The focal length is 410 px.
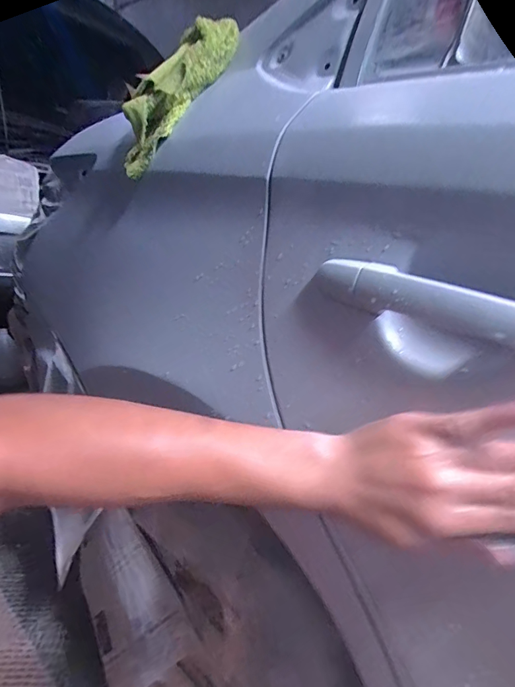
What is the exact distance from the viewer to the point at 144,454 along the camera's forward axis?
286 mm

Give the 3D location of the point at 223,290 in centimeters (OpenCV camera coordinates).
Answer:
(-3.8, -5.9, 45.4)

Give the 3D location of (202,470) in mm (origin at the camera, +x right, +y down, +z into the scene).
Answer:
(-40, 91, 292)

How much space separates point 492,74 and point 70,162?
2.365ft

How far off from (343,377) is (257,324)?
10.7cm

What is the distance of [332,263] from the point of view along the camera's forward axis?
0.36m

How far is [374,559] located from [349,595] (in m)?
0.20

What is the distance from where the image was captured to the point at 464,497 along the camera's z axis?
269 mm

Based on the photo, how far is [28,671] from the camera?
2.612ft

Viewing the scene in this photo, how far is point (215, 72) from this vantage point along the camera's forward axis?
55.1 centimetres

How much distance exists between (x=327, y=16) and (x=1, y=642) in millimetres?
1211

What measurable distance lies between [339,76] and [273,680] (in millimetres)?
689

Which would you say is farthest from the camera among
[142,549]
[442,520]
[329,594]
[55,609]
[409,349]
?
[55,609]

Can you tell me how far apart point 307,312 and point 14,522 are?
3.620 ft

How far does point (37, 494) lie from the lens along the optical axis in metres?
0.26

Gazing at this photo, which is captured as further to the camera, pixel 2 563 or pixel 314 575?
pixel 2 563

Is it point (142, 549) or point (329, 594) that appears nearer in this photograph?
point (329, 594)

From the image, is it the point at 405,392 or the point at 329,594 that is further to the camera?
the point at 329,594

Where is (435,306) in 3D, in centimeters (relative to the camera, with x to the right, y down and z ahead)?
(13.0, -2.7, 29.8)

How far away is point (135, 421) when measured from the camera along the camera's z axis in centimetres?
29.9

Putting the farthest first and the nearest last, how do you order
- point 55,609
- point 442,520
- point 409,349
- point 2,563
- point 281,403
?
1. point 2,563
2. point 55,609
3. point 281,403
4. point 409,349
5. point 442,520

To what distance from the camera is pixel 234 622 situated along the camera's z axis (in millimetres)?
505

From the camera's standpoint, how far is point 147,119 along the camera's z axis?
0.54m
